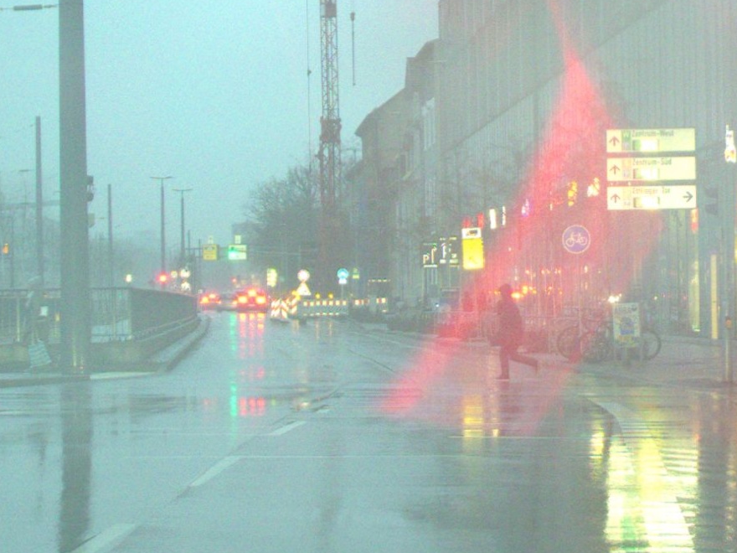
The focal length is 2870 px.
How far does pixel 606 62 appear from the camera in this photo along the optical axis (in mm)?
56782

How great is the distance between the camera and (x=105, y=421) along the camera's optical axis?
150ft

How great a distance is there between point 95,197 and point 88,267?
3.70 feet

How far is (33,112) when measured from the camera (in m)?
39.7

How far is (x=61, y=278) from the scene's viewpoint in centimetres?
4786

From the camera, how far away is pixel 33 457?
39.8m

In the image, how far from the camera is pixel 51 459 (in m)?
39.7

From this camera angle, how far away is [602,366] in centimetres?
5674

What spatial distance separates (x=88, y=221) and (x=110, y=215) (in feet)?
1.32

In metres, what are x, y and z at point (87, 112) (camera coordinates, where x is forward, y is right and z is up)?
(45.84, -4.48, 2.59)

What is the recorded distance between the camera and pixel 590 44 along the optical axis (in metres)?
56.7

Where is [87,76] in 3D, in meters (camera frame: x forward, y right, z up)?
(45.80, -4.48, 3.16)

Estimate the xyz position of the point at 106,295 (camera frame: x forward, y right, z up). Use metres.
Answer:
(45.70, -4.17, -0.30)

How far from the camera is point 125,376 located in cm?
4406
